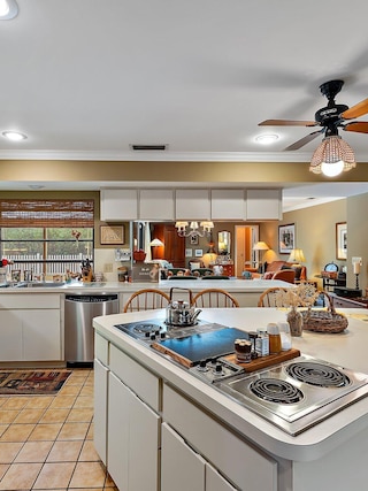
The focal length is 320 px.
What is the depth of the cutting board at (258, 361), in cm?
128.5
